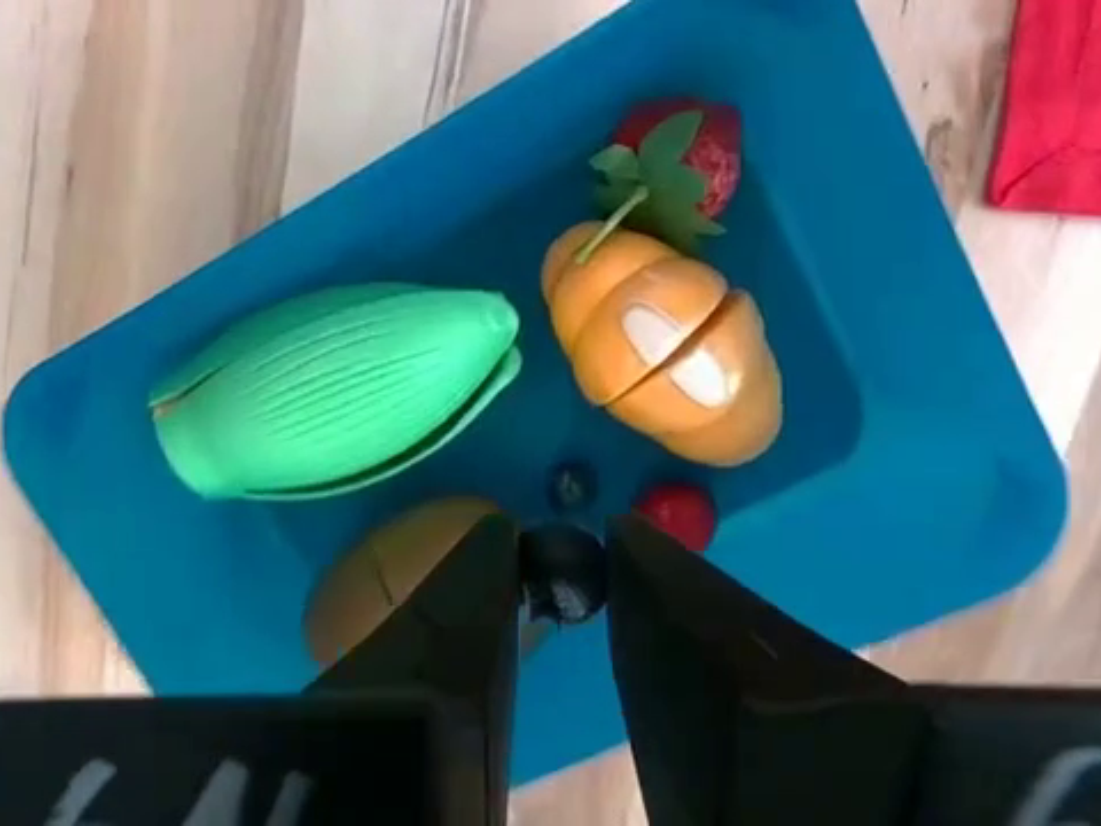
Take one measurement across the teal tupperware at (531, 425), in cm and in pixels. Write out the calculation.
Physical size ≈ 19.1 cm
Endpoints: (108, 615), (954, 236)
Apparent size = √((954 − 108)² + (615 − 236)²) = 927 px
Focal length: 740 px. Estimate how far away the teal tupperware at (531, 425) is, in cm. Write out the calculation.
Depth = focal length × physical size ÷ apparent size = 740 × 19.1 ÷ 927 = 15.2 cm
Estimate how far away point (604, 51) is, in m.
0.133
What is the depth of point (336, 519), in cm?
22.0
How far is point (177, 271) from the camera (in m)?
0.212
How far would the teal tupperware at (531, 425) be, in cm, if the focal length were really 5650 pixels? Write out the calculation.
Depth = focal length × physical size ÷ apparent size = 5650 × 19.1 ÷ 927 = 116.4 cm
